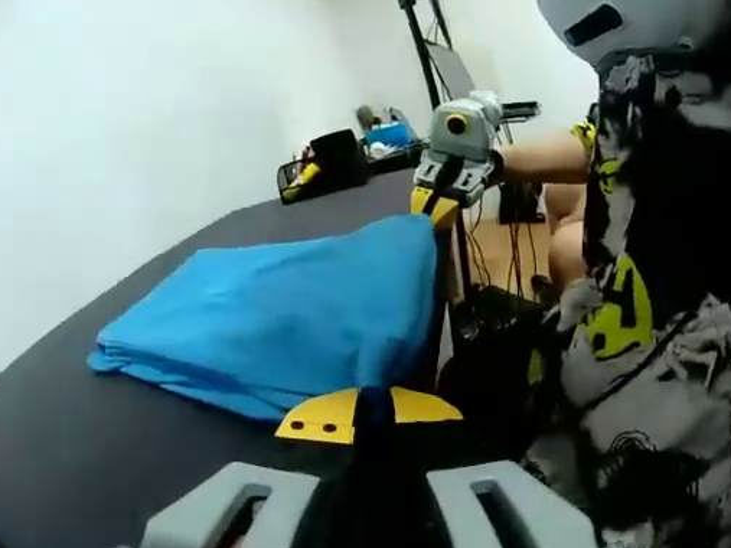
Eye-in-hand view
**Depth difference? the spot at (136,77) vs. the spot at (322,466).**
About 0.455 m.

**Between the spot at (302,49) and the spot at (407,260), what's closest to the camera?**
The spot at (407,260).

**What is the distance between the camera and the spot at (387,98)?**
About 2.143 m.

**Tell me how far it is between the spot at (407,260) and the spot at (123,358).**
About 0.250 m.

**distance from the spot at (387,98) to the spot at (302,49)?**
About 0.980 m.

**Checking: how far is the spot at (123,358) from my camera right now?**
About 0.191 m.

